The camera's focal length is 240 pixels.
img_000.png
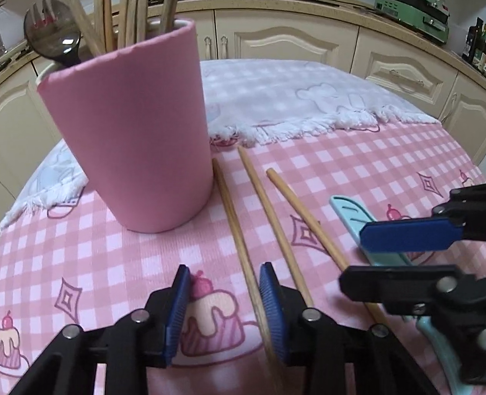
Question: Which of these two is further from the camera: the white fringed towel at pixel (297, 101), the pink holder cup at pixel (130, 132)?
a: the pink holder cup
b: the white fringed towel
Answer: b

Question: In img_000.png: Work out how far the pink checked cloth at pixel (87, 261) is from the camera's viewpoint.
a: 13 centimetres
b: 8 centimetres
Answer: a

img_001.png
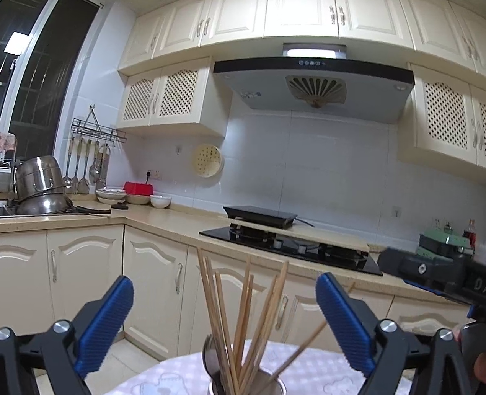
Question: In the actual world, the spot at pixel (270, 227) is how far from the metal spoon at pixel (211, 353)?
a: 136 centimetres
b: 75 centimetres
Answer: b

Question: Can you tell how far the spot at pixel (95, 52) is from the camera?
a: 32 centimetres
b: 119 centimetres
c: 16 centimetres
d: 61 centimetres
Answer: b

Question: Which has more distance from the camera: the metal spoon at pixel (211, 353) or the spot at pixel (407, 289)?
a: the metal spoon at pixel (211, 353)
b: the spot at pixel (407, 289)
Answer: b

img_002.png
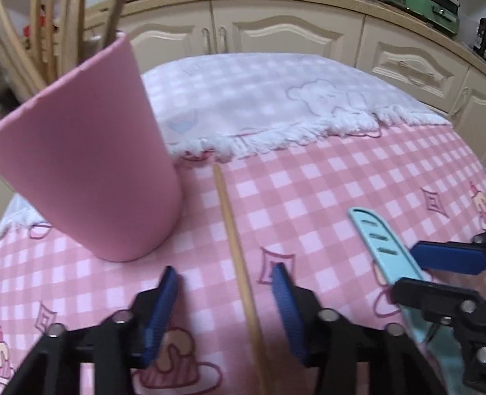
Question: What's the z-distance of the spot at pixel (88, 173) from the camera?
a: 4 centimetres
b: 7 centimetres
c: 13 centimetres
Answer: b

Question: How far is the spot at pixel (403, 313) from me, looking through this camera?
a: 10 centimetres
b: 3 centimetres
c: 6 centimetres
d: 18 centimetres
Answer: a

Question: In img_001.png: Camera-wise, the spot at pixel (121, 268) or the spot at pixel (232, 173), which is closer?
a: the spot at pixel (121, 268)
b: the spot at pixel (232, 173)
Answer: a

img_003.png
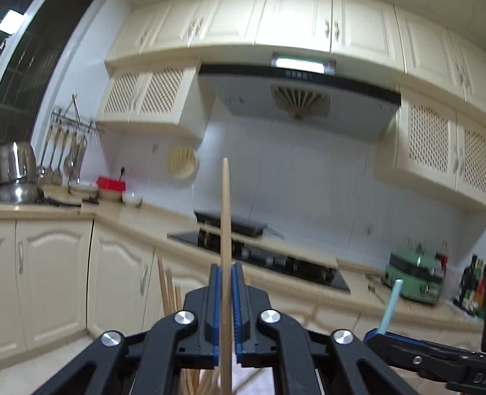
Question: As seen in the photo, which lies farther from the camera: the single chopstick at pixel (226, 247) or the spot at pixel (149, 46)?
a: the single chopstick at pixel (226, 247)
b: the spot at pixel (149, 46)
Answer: b

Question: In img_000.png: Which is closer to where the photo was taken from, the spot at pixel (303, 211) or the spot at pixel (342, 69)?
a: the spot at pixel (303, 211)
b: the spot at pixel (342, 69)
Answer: a

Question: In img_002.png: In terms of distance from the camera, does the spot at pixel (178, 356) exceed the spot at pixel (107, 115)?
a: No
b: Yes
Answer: b

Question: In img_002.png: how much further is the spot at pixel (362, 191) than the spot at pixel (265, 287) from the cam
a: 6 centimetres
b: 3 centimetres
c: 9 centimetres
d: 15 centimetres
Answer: b

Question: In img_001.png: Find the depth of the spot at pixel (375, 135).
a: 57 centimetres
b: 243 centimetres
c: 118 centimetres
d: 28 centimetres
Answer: c

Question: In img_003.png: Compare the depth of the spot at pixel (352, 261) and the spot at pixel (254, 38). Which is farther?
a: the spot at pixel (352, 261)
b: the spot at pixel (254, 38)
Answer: a

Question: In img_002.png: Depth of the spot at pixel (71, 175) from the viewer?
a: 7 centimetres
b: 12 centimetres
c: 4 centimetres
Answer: a

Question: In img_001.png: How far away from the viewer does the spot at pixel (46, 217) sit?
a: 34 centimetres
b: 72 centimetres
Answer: b

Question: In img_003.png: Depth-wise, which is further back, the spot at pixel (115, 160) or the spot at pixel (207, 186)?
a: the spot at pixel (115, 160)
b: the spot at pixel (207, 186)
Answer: a

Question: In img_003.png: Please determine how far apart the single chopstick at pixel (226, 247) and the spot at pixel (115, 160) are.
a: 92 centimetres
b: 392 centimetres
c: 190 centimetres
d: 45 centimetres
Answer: c

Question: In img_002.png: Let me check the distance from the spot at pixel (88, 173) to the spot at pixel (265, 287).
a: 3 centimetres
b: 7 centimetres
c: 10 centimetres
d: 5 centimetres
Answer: c

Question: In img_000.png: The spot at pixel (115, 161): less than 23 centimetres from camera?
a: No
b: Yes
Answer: b

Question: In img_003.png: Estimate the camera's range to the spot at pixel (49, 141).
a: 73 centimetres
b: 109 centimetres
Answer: b

